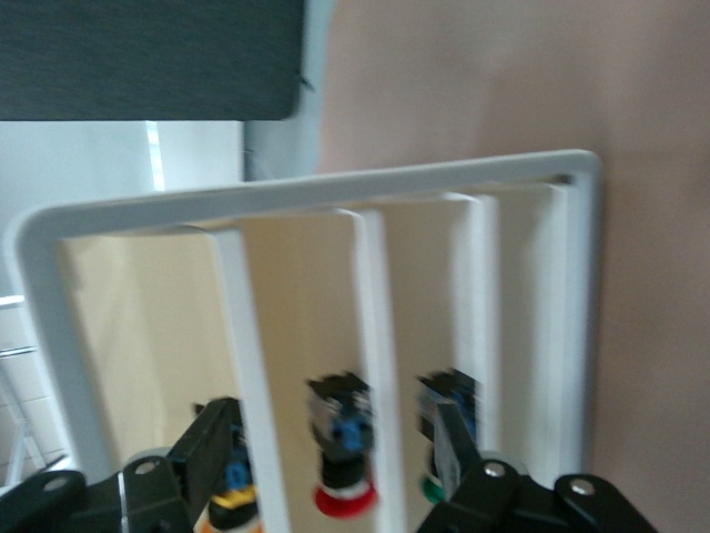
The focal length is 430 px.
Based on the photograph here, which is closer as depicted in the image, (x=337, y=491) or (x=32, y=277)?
(x=32, y=277)

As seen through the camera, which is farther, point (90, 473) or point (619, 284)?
point (619, 284)

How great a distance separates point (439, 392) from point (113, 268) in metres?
0.209

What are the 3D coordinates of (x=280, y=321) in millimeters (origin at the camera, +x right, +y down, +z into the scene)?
(-44, 28, 239)

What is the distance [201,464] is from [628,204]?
0.259m

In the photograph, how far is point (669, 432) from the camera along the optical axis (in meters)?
0.249

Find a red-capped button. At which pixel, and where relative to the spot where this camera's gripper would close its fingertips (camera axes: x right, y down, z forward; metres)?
(342, 490), offset (0.001, 0.065, 0.085)

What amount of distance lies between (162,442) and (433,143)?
1.118ft

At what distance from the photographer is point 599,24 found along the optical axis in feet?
0.826

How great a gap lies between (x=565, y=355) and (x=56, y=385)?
0.277 metres

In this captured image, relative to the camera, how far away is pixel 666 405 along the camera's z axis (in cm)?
24.9

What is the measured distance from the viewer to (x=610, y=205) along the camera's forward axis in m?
0.261

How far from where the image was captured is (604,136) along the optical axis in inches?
10.18

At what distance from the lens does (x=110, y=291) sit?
233 millimetres

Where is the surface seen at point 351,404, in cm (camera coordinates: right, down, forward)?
(-0.4, 7.6, 24.4)

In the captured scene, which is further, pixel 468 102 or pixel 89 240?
pixel 468 102

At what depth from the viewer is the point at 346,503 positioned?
9.82 inches

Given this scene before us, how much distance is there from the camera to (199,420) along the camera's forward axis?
5.40 inches
